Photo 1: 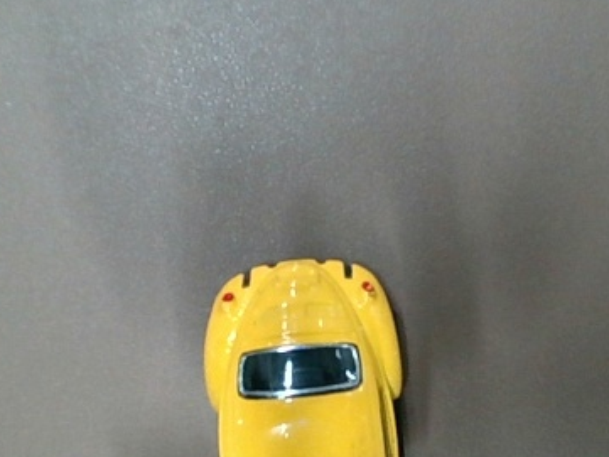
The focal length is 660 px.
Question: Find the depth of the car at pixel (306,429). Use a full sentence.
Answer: As far as I can tell, the car at pixel (306,429) is 137 mm from the camera.

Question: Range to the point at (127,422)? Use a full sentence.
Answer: Seen from the camera, the point at (127,422) lies at a depth of 175 mm.

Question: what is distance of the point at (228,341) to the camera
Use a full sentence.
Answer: The point at (228,341) lies at roughly 149 mm from the camera.

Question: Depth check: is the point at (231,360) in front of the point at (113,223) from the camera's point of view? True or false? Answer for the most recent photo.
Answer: true

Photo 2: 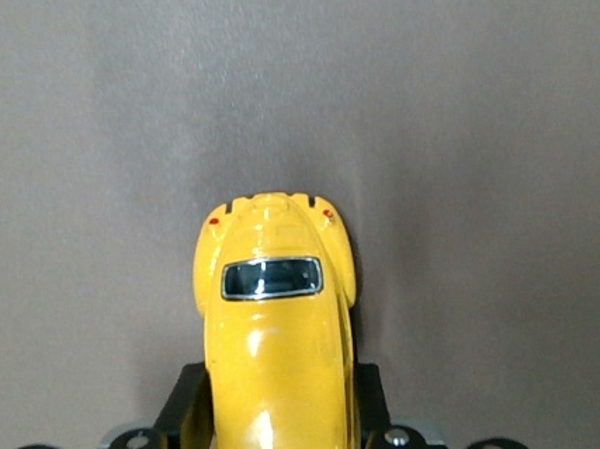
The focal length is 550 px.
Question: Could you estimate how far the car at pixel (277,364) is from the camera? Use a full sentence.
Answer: From where the picture was taken, the car at pixel (277,364) is about 139 mm away.

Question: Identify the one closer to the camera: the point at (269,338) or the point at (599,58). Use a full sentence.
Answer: Looking at the point at (269,338) and the point at (599,58), what sits nearer the lens is the point at (269,338).

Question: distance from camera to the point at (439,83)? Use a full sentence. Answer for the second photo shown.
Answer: The point at (439,83) lies at roughly 165 mm from the camera.

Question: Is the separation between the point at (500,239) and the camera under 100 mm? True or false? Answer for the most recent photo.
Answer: false

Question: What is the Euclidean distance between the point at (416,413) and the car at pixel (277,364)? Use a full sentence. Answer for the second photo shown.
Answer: The straight-line distance between the point at (416,413) and the car at pixel (277,364) is 64 mm.

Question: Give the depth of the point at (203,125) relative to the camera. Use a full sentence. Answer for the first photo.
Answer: From the lens, the point at (203,125) is about 168 mm away.

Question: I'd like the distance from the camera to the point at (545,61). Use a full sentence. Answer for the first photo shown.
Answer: The point at (545,61) lies at roughly 161 mm from the camera.

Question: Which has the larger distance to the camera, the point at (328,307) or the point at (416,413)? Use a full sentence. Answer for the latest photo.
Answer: Comparing how far the point at (328,307) and the point at (416,413) are from the camera, the farther is the point at (416,413).

